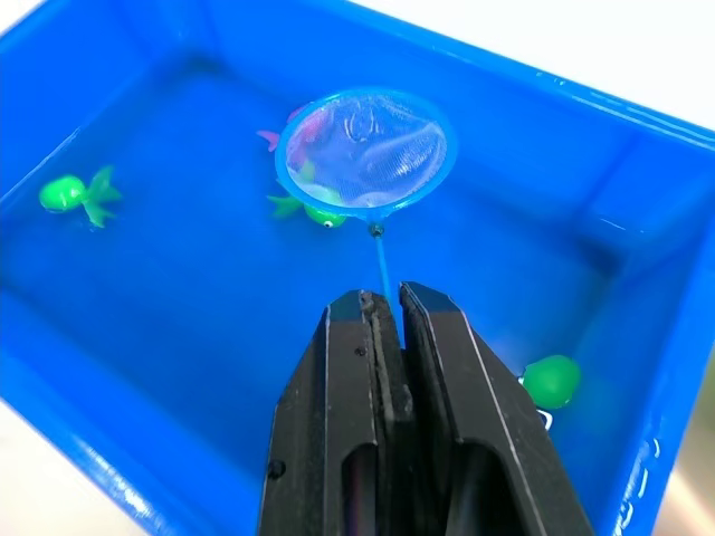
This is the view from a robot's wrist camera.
Prompt: Let me know whether pixel (348, 328) is farther from the camera than 1 inch. Return a boolean.
Response: True

Prompt: Pixel (487, 213) or pixel (397, 159): which one is farther away from the camera?
Response: Pixel (487, 213).

Prompt: how far is it pixel (321, 200) to pixel (397, 159)
Response: 1.4 inches.

Prompt: Estimate depth: pixel (544, 230).
Response: 8.3 inches.

Prompt: Estimate how far from the lens pixel (55, 298) is.
Response: 8.3 inches.

Prompt: Which one is less deep in the scene, pixel (69, 164) or pixel (321, 200)?
Response: Pixel (321, 200).

Prompt: In three-dimensional space, how far apart are pixel (55, 298) and pixel (348, 328)?
Response: 7.9 inches.

